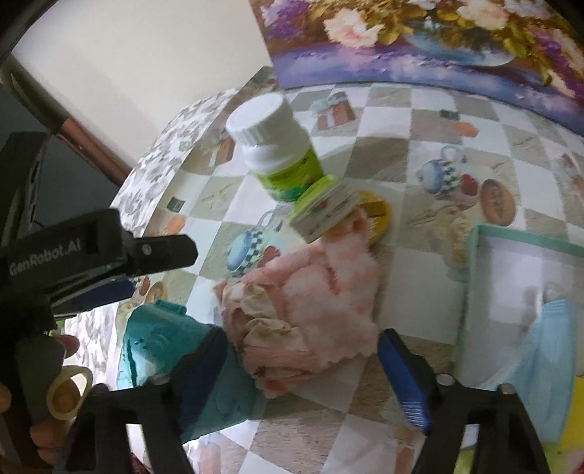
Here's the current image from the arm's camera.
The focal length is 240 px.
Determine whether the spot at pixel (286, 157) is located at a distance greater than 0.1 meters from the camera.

Yes

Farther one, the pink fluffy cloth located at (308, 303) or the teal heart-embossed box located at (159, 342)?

The pink fluffy cloth

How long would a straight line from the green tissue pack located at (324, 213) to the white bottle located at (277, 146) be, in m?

0.063 meters

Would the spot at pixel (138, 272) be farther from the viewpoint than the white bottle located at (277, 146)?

No

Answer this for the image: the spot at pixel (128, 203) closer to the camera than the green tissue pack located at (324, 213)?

No

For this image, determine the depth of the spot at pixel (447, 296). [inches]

5.7 inches

